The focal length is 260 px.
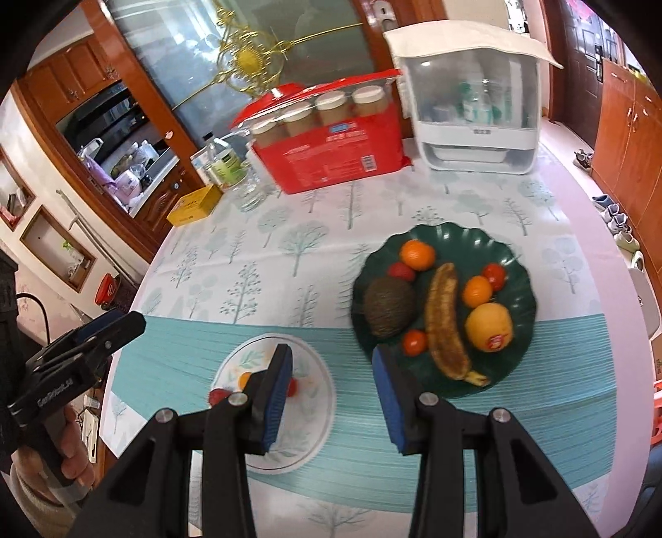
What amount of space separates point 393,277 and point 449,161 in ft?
1.06

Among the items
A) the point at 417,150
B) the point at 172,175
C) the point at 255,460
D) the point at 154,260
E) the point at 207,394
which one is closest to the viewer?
the point at 255,460

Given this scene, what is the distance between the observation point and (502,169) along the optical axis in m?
0.39

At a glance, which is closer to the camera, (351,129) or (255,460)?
(255,460)

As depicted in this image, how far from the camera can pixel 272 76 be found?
1.530 ft

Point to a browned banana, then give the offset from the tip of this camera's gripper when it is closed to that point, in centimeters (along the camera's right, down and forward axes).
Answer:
(445, 322), offset (12.2, 0.5, 12.4)

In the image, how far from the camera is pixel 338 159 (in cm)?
45.9

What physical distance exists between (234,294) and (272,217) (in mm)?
194

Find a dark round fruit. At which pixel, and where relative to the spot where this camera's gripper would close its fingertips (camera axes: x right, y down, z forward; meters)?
(389,306), offset (0.062, -0.012, 0.144)

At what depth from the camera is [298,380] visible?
315 millimetres

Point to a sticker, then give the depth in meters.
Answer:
[496, 341], 0.217 meters

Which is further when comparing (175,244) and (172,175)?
(172,175)

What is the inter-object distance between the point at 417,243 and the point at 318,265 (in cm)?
16.5

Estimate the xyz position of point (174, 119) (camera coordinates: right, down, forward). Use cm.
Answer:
(-49.3, -51.6, 54.8)

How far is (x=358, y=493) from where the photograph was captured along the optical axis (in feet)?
0.70

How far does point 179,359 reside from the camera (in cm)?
40.1

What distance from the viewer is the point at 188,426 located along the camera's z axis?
6.6 centimetres

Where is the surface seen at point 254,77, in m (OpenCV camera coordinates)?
(-0.199, -0.534, 0.465)

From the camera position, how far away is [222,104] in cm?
54.7

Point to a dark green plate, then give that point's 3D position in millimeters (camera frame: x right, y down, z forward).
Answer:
(454, 240), at (176, -63, 329)

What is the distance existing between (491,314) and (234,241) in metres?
0.51
